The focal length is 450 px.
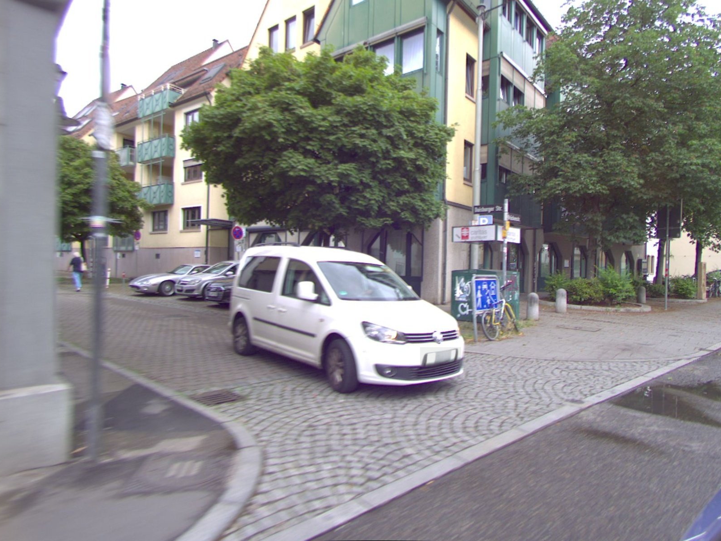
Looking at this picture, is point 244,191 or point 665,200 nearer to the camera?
point 244,191

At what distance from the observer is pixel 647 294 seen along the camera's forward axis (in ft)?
67.5

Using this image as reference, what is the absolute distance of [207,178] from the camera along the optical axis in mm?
12614

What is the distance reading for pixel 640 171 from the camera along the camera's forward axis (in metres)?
13.0

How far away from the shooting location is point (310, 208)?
451 inches

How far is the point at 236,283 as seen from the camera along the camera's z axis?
773cm

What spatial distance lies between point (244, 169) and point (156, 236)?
18.7 meters

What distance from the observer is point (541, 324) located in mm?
11185

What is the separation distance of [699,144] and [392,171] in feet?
29.8

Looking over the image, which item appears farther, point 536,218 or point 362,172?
point 536,218

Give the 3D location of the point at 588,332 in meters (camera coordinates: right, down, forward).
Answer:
(5.14, 1.35, 9.89)

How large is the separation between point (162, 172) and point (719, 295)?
111 ft

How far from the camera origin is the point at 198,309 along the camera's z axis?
1438cm

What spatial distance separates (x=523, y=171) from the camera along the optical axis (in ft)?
61.5

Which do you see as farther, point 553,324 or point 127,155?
point 127,155

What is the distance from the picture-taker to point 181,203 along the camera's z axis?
27001 millimetres

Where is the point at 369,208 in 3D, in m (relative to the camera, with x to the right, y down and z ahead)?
(0.23, -1.53, 11.48)

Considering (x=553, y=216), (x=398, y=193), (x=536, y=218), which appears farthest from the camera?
(x=553, y=216)

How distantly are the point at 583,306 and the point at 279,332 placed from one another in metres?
11.8

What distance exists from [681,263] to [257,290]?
166 ft

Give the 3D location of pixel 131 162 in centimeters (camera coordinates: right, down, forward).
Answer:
(-1533, -697, 3052)

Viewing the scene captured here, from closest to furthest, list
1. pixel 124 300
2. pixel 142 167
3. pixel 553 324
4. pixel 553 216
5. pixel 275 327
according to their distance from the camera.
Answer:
pixel 275 327 → pixel 553 324 → pixel 124 300 → pixel 553 216 → pixel 142 167

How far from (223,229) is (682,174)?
863 inches
